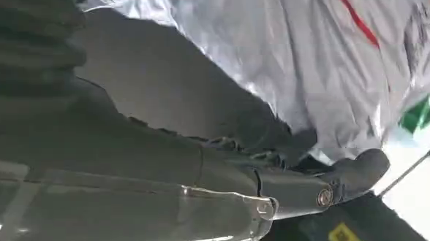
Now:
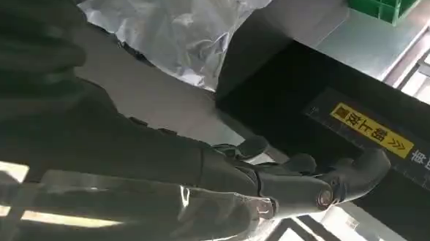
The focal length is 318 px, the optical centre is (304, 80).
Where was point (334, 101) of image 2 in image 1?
[335, 221]
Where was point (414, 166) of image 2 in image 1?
out of view
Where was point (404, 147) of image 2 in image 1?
out of view
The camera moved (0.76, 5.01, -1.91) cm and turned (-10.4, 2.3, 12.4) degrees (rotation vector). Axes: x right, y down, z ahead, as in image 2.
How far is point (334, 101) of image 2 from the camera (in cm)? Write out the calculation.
In image 1: (335, 221)
Lens distortion: small
Without the rotation = (335, 221) rotated by (10.4, -2.3, -12.4) degrees = (343, 149)
Shift in y = 149 - 101 = 48 px
Pixels from centre = 149 - 80 = 69 px
Depth = (focal length * move down - pixels from centre * move ahead) / shift = (318 * 5.01 - 69 * (-1.91)) / 48 = (1593.18 - (-131.79)) / 48 = 1724.97 / 48 = 35.9 cm
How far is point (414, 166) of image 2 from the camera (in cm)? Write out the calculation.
In image 1: out of view, so can't triangulate
Depth ~ 29.7 cm
